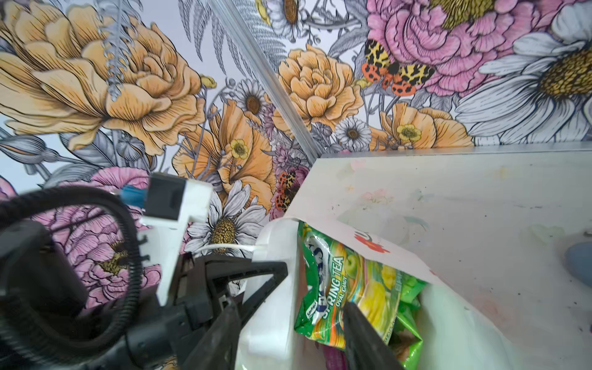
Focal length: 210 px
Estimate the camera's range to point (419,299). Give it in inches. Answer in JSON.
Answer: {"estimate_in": 10.2}
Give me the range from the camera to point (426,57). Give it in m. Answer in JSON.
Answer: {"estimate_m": 0.423}
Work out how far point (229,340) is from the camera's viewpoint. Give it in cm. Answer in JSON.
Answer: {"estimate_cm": 7.9}
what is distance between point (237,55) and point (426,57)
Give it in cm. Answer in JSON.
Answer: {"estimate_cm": 48.7}
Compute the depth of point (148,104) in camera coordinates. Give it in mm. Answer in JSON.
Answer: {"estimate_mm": 479}
